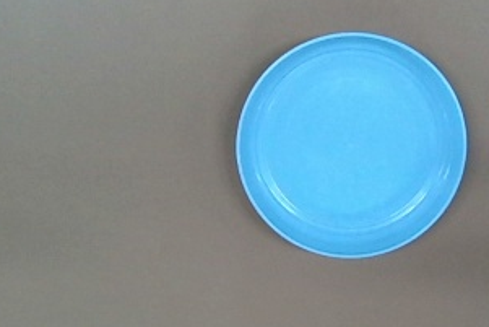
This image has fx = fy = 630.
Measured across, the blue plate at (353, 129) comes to 8 in.
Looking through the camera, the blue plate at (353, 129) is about 22 in away.
